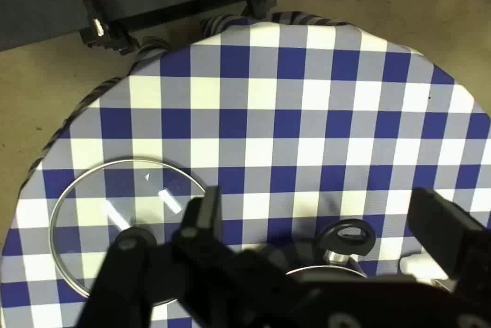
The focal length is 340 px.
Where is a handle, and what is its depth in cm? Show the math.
Location: (341, 243)
Edges: (316, 243), (375, 234)
Apparent size = √((375 − 316)² + (243 − 234)²) = 60 px
Physical size ≈ 7.7 cm
Depth = focal length × physical size ÷ apparent size = 340 × 7.7 ÷ 60 = 43.6 cm
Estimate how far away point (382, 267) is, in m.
0.611
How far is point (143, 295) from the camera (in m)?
0.094
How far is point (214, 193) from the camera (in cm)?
14.6
